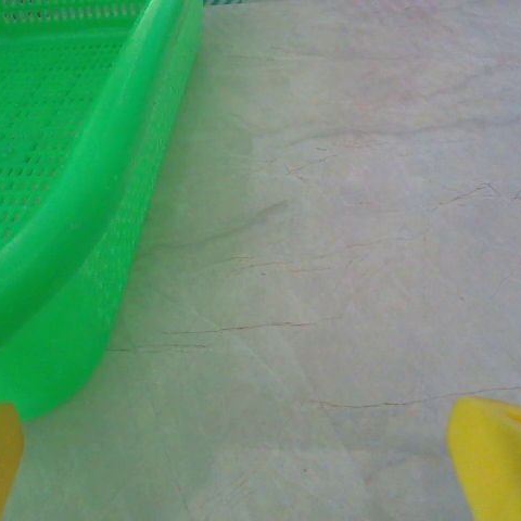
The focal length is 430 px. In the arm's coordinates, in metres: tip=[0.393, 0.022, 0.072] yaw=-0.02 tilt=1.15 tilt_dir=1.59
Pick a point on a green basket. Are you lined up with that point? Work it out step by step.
Green basket: pixel (29, 109)
Where the gripper would land, going straight down: (247, 486)
Offset right in the picture ≈ -0.139 m
Offset up in the picture ≈ 0.228 m
Picture right, in the arm's axes = (cos(yaw), sin(yaw)) = (cos(-0.02), sin(-0.02)) = (1.000, -0.020)
Picture up, in the arm's axes = (-sin(yaw), cos(yaw)) = (0.020, 1.000)
Move = offset right × picture right + offset up × picture up = -0.139 × (1.000, -0.020) + 0.228 × (0.020, 1.000) = (-0.134, 0.231) m
Goal = tip + move = (0.393, 0.022) + (-0.134, 0.231) = (0.259, 0.253) m
Length of the move = √((-0.134)² + 0.231²) = 0.267 m
Lined up (within 0.02 m)? 0.267 ≥ 0.02, so no
